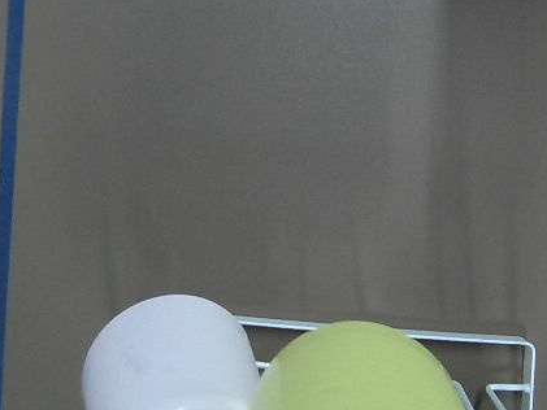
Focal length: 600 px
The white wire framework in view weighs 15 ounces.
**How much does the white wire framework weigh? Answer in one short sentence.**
It weighs 15 ounces.

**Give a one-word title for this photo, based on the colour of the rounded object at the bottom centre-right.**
Green

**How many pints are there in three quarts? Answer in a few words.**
Six pints

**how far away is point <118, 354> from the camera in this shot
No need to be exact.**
It's about 0.23 m away.

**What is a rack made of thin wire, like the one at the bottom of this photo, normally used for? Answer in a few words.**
Holding or storing items

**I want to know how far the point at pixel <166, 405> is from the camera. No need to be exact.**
I'd estimate 0.20 m.

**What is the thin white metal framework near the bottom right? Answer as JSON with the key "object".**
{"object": "wire rack"}

